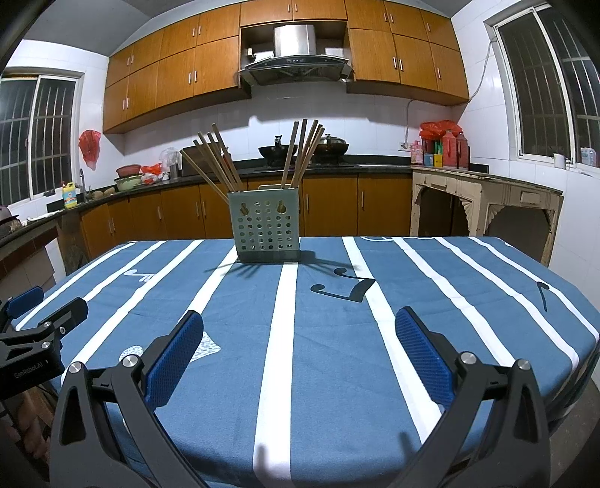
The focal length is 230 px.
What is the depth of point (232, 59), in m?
1.395
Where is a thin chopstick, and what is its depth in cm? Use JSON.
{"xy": [240, 187], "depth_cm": 40.6}
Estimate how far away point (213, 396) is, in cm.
17.4
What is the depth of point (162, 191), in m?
1.593
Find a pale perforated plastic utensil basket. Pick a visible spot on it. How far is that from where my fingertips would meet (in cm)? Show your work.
Where the fingertips would meet: at (301, 307), depth ≈ 12.9 cm
Pale perforated plastic utensil basket: at (265, 216), depth ≈ 42.9 cm
Forward = object depth − fingertip depth = 42.9 − 12.9 = 30.0 cm
Right of the fingertips ≈ -6.5 cm
Down from the fingertips ≈ -8.9 cm
Straight-line distance = √(forward² + right² + down²) = √(30.0² + (-6.5)² + (-8.9)²) = 32.0 cm
